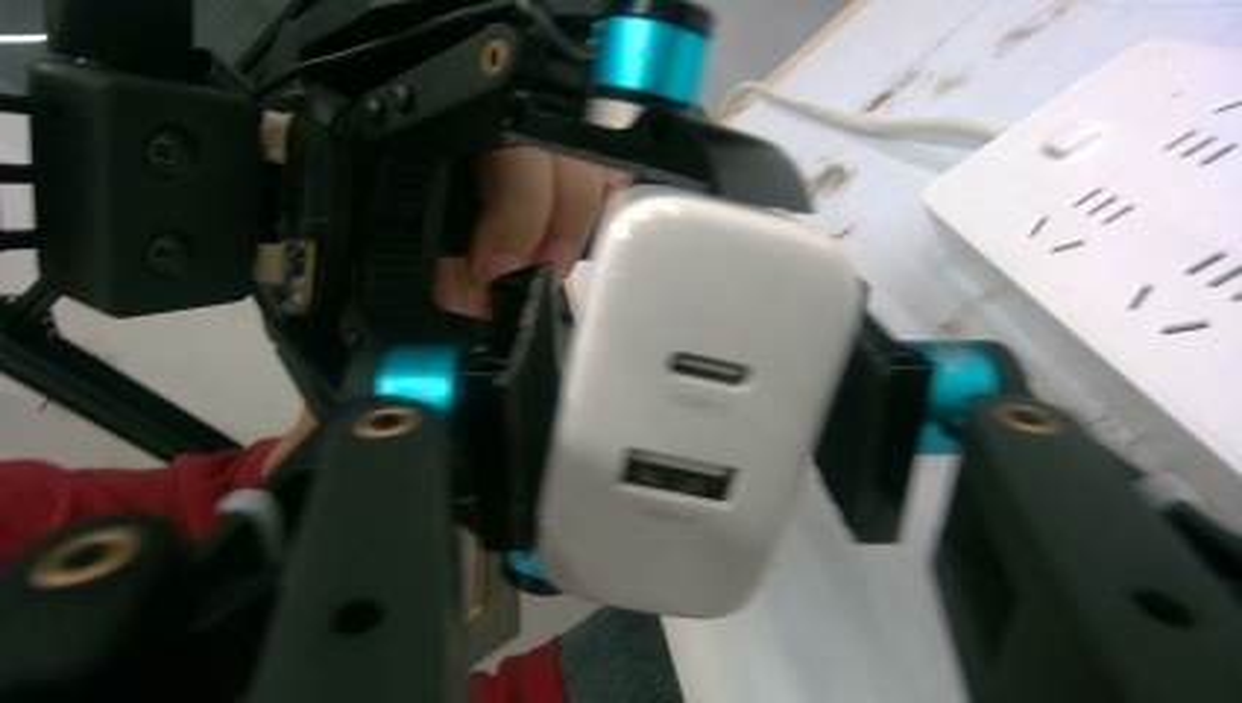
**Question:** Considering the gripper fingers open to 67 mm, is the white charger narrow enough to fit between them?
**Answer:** yes

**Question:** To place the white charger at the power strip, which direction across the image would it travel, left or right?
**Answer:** right

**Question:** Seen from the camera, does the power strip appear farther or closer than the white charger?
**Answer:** farther

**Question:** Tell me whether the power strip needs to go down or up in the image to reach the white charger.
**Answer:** down

